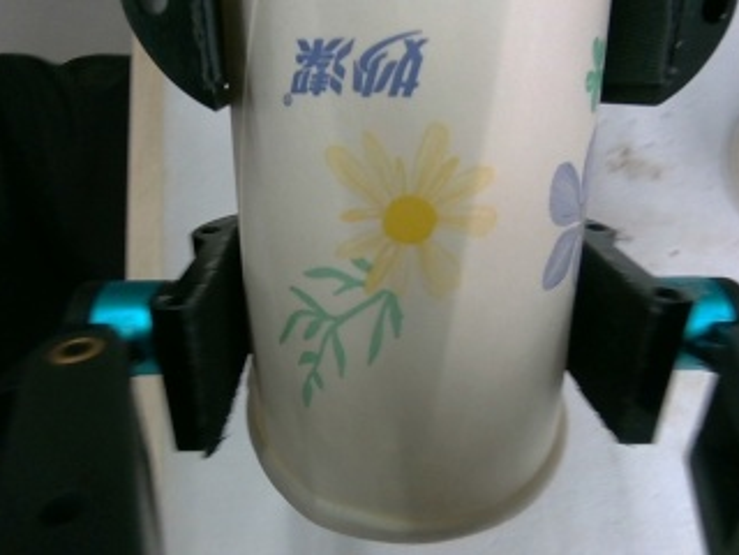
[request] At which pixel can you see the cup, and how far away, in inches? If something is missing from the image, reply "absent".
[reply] (412,304), 2.3 in
